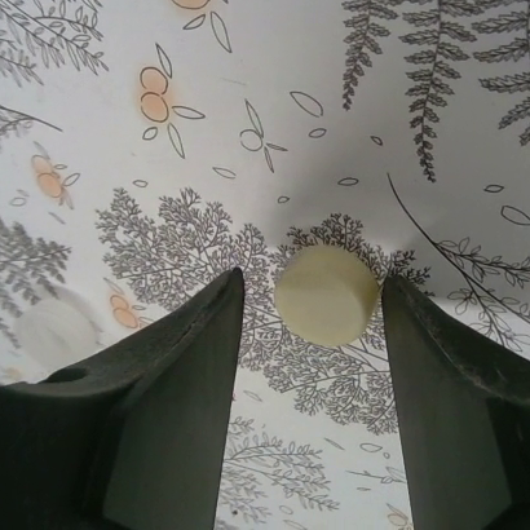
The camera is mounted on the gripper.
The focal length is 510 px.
<question>How far must the arm move sideways so the gripper is aligned with the pale cap? Answer in centimetres.</question>
<answer>0.5 centimeters to the right.</answer>
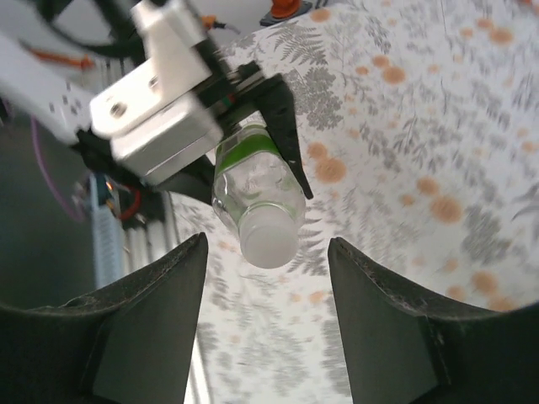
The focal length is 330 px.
<question>How far must the arm move sideways so the gripper is aligned with the white cap located at <269, 240>? Answer in centimetres.</question>
<answer>0.1 centimeters to the right.</answer>
